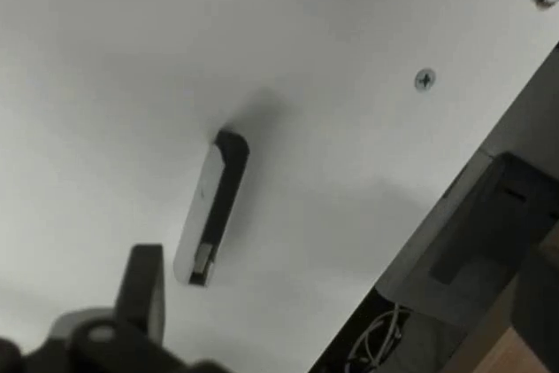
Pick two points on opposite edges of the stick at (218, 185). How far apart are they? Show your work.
Real span ≈ 5.6 cm
Edge pixels: (186, 284), (236, 132)
Span in pixels = √((236 - 186)² + (284 - 132)²) = 160 px
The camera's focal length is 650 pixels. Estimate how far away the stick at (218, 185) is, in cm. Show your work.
Distance from the camera = focal length × real span / span in pixels = 650 × 5.6 / 160 = 22.7 cm
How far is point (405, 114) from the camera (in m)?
0.231
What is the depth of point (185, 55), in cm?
20.0
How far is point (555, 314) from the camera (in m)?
0.143
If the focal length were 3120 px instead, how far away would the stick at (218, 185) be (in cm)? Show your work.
Distance from the camera = focal length × real span / span in pixels = 3120 × 5.6 / 160 = 109.2 cm
